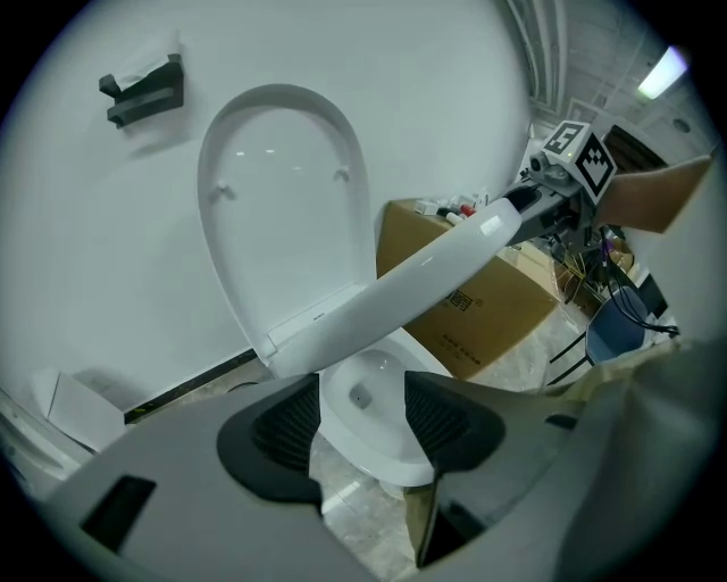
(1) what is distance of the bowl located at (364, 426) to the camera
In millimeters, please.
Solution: 532 millimeters
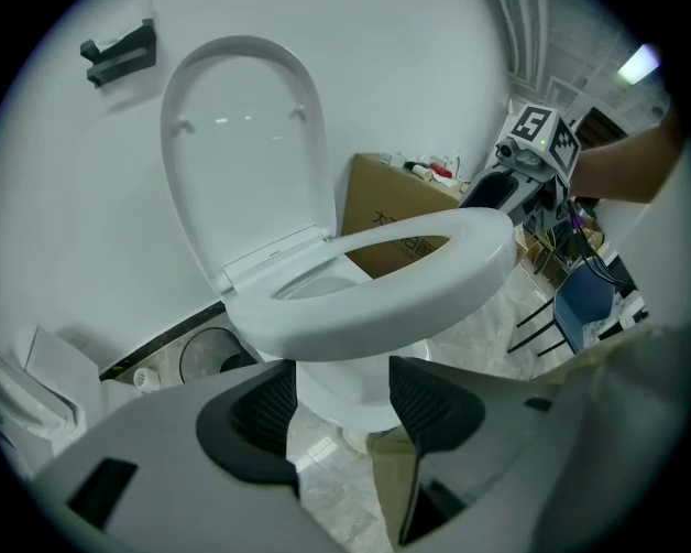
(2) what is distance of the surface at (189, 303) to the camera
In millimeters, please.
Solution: 609 millimeters
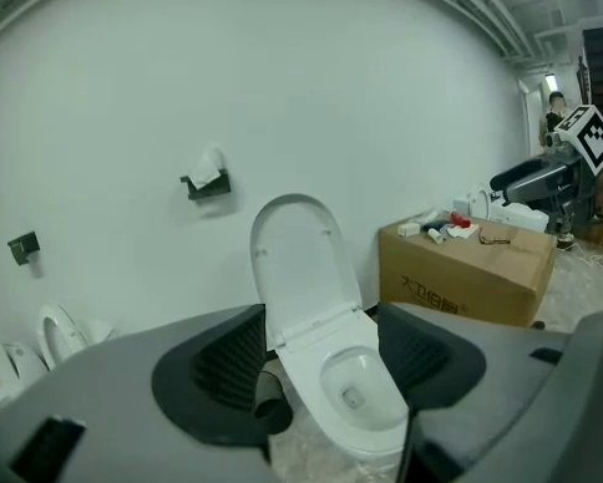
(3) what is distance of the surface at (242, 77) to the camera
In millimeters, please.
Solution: 620 millimeters
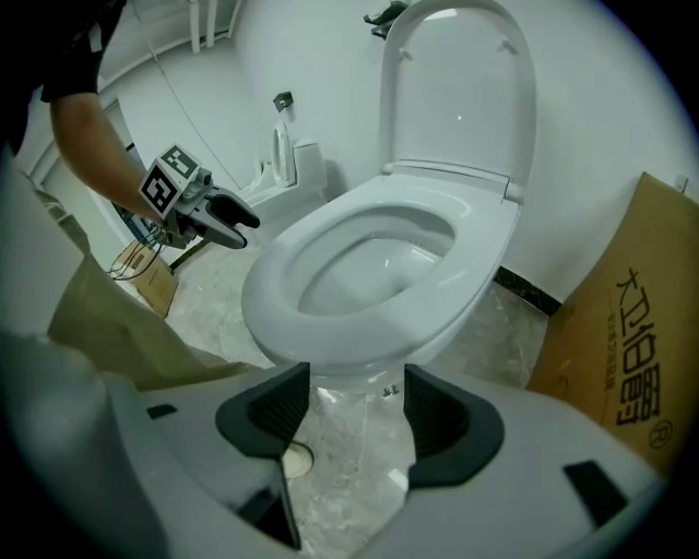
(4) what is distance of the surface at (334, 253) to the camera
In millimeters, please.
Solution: 399 millimeters
